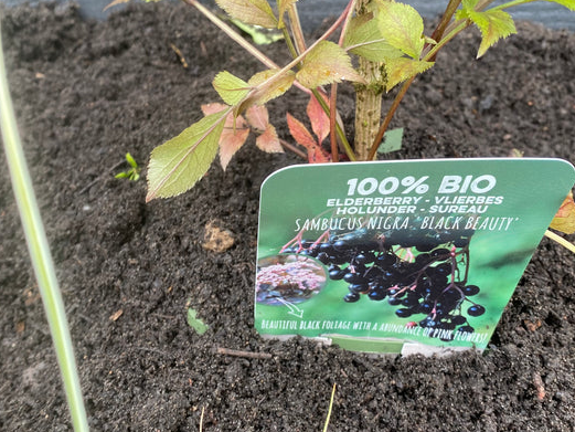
The real-world distance between the plant label tag at <401, 249> and the spot at <566, 329> is approximately 12.5 cm.
The spot at <401, 387> lies at roughly 37.1 cm from the camera.
A string stretched from the spot at <382, 235> to the spot at <401, 387> would measure 9.4 cm.
The spot at <566, 329> and the plant label tag differ in depth, and the closer of them is the plant label tag.
The range from the camera to the spot at <382, 235> is 32.1 cm.
The scene depth at the spot at <189, 257> is 41.4 cm.
